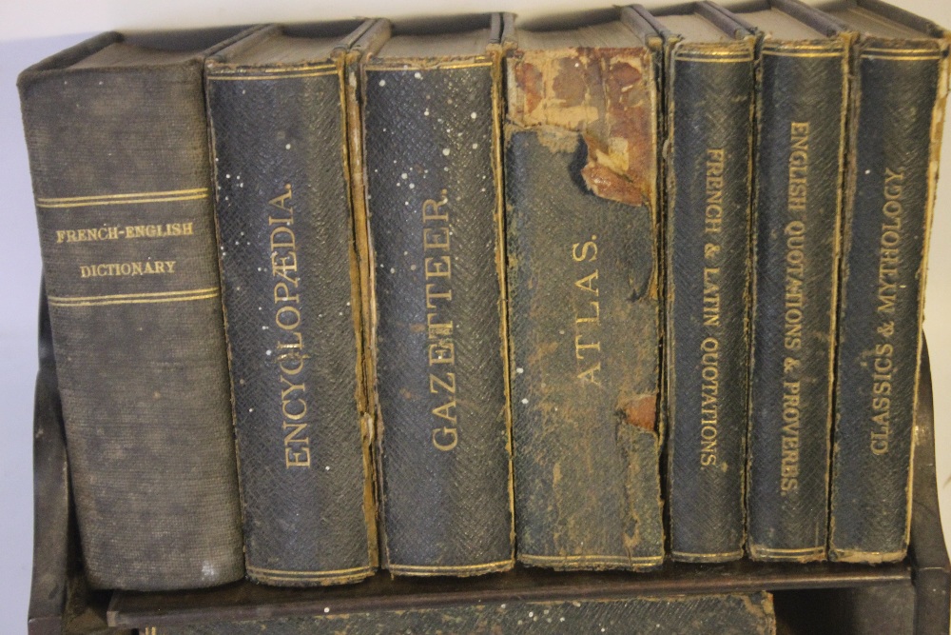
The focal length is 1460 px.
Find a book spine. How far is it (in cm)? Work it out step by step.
Location: (137, 318)
Edges: (103, 40), (167, 588)
Apparent size = sqrt((167 - 103)^2 + (588 - 40)^2) = 552 px
True size ≈ 15.0 cm
Depth = focal length * true size / apparent size = 1460 * 15.0 / 552 = 39.7 cm
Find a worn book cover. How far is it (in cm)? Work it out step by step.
Location: (294, 299)
Edges: (279, 29), (309, 581)
Apparent size = sqrt((309 - 279)^2 + (581 - 29)^2) = 553 px
True size ≈ 15.0 cm
Depth = focal length * true size / apparent size = 1460 * 15.0 / 553 = 39.6 cm
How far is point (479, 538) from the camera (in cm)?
40.7
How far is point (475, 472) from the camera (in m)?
0.403
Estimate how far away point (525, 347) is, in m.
0.399
